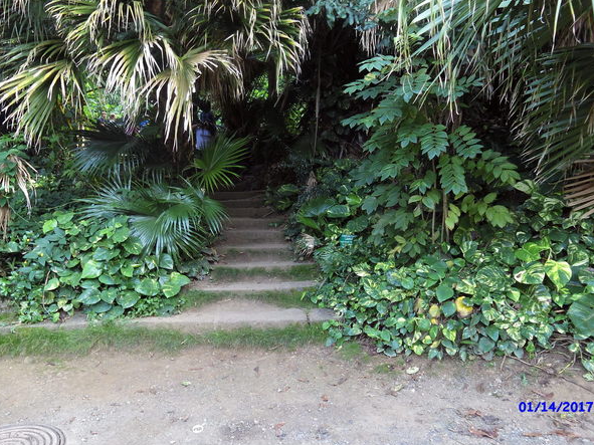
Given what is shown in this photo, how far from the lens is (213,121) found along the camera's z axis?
8765 millimetres

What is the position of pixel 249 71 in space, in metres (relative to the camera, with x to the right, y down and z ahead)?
(-0.59, -1.88, 5.42)

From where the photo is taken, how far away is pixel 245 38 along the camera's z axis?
431 centimetres

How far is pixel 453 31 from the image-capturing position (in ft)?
10.0

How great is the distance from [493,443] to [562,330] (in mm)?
1219

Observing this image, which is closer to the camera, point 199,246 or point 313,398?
point 313,398

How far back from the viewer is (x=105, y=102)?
530 cm

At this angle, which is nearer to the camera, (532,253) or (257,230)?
(532,253)

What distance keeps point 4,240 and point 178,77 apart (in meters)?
2.42

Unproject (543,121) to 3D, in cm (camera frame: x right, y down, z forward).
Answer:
(188, -78, 348)

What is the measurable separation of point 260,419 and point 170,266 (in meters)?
2.00

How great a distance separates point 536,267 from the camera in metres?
3.52

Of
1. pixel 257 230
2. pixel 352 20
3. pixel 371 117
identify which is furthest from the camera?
pixel 257 230

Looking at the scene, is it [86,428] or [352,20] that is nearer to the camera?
[86,428]

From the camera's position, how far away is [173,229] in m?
4.51

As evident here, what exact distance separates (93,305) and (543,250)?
4.00 metres

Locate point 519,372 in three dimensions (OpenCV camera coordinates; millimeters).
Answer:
(1660, 1125, 3392)

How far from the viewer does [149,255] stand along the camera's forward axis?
14.2 feet

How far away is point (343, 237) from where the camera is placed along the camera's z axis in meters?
4.82

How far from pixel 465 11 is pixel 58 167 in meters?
5.47

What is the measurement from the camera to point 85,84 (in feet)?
14.3

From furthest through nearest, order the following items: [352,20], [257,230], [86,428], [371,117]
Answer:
1. [257,230]
2. [352,20]
3. [371,117]
4. [86,428]

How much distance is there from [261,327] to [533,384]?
2179 mm
